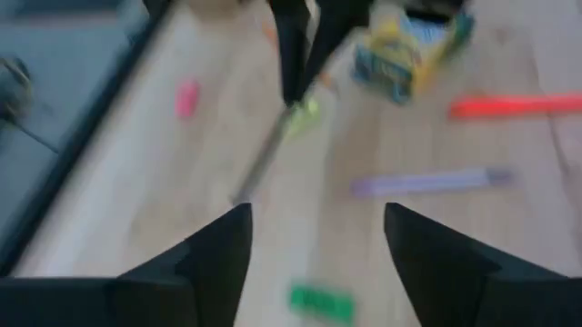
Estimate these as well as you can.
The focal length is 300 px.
(1) If this image were displayed normally, would the pink eraser at [186, 96] show up on the left or right half? Return JSON.
Solution: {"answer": "left"}
(2) To narrow the gap between the orange pencil at [471, 108] and the pink eraser at [186, 96] by nudging only the pink eraser at [186, 96], which side of the pink eraser at [186, 96] do you touch, left or right, in the camera's view? Return JSON.
Solution: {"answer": "left"}
(3) To fix the centring error on the orange pencil at [471, 108], should the camera be rotated right or left? Return JSON.
Solution: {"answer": "right"}
